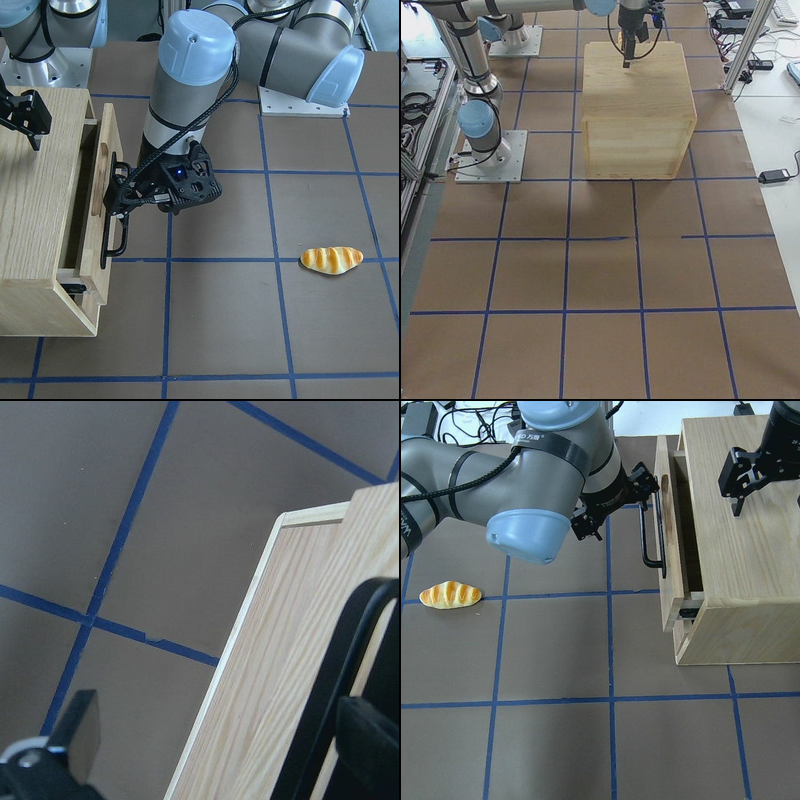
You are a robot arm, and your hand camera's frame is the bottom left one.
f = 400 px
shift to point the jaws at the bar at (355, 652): Right: 0.045 metres / up: 0.026 metres.
